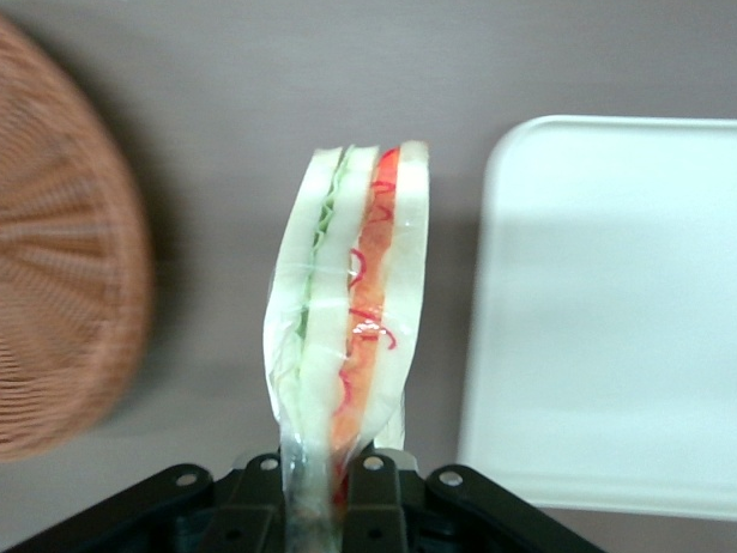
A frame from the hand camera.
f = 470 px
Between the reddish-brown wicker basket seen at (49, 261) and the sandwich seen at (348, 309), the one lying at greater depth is the reddish-brown wicker basket.
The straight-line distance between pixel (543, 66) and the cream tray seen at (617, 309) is 0.155 meters.
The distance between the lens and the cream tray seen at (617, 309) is 0.293 meters.
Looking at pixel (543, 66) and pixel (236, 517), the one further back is pixel (543, 66).
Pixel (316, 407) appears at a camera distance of 0.121 meters.
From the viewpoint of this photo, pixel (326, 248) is 0.144 meters away.
